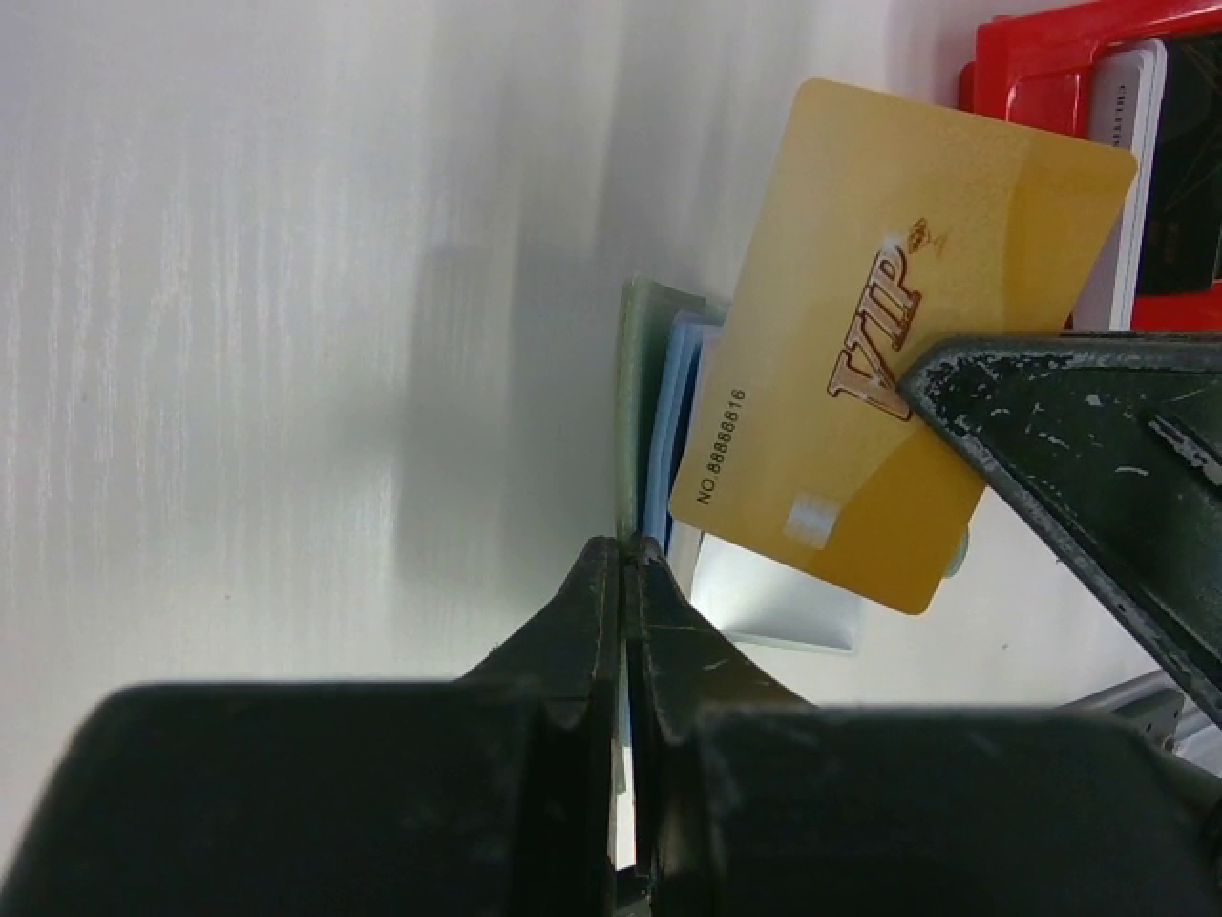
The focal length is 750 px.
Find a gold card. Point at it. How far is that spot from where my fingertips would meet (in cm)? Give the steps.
Where the fingertips would meet: at (625, 556), depth ≈ 14.9 cm
Gold card: at (919, 224), depth ≈ 11.9 cm
Ahead = object depth − fingertip depth = 11.9 − 14.9 = -3.0 cm
Right of the fingertips ≈ 4.7 cm
Down from the fingertips ≈ -5.7 cm
Distance = √(ahead² + right² + down²) = √((-3.0)² + 4.7² + (-5.7)²) = 8.0 cm
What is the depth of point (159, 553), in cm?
14.9
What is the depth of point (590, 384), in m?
0.193
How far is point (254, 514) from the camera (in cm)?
15.7
